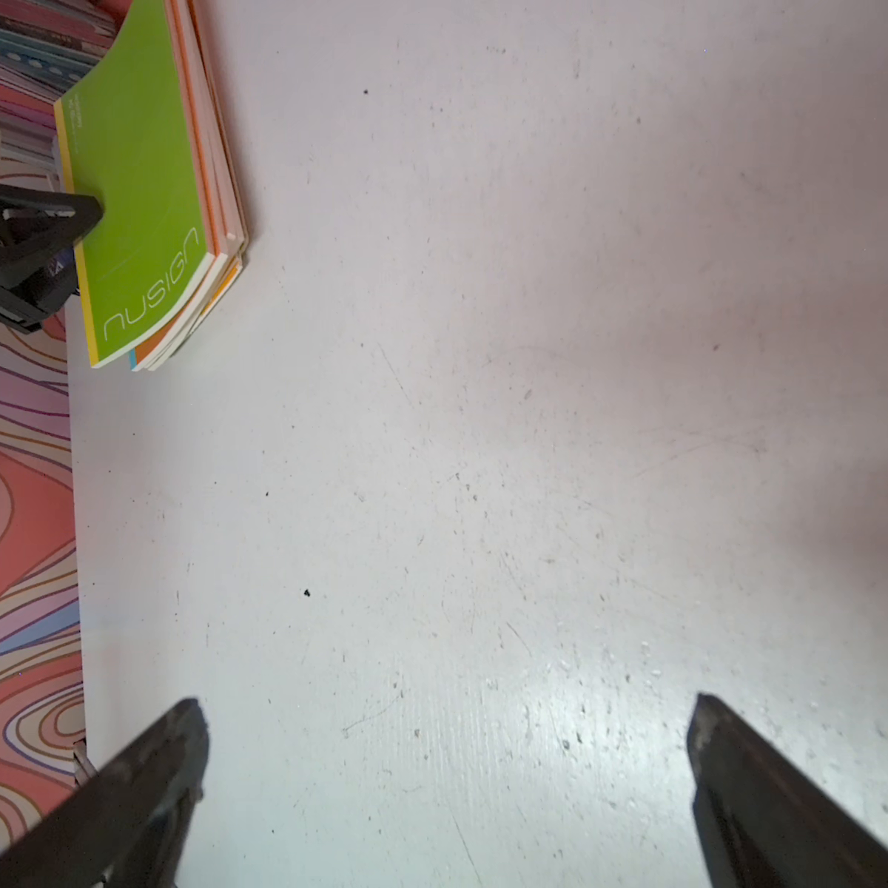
Sideways adjustment for the green notebook?
Options: right by 23 centimeters | left by 23 centimeters
left by 23 centimeters
Would moving the gripper 42 centimeters in its pointing direction leave it still before the green notebook?
Options: Yes | No
No
